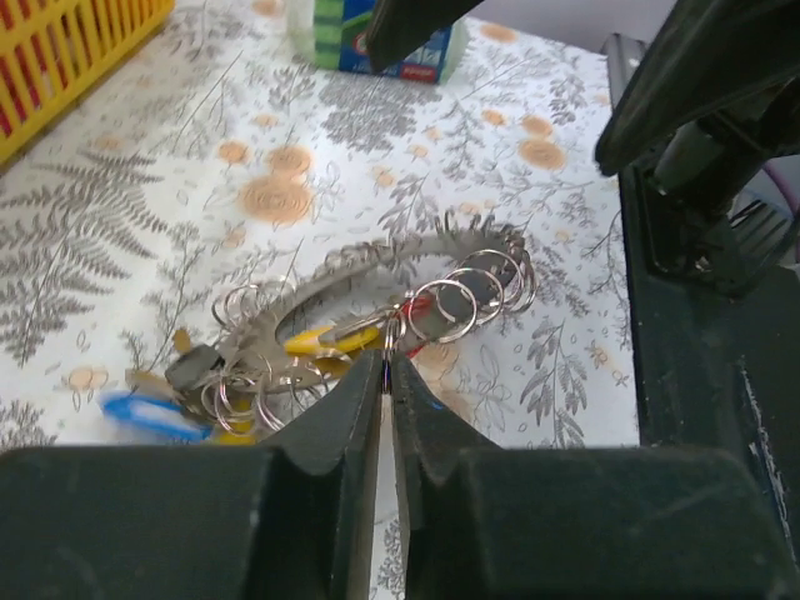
**Question:** How far does the arm still need to advance before the fingertips are even with the yellow-tagged key at <304, 343>?
A) 8.5 cm B) 4.7 cm
**Answer:** B

**Question:** The yellow-tagged key at <304, 343> - right of the hand or not?
A) Yes B) No
**Answer:** B

